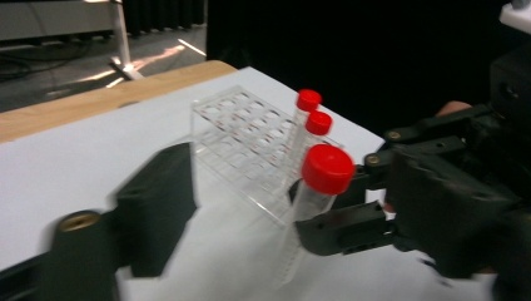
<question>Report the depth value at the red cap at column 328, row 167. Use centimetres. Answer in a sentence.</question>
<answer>Seen from the camera, the red cap at column 328, row 167 lies at a depth of 10.7 cm.</answer>
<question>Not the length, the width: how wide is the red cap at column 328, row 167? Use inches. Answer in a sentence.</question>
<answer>Side to side, the width of the red cap at column 328, row 167 is about 0.8 in.</answer>
